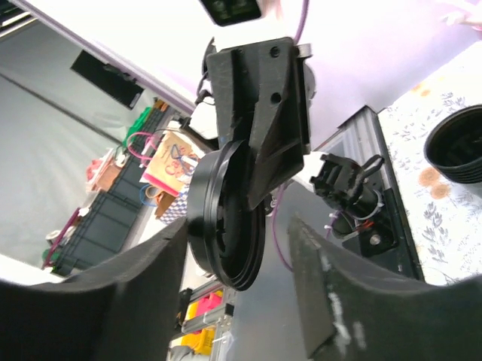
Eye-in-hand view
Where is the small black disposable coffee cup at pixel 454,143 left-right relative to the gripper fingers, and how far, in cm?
28.2 to the right
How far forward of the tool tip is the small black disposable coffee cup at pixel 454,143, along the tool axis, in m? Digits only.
0.210
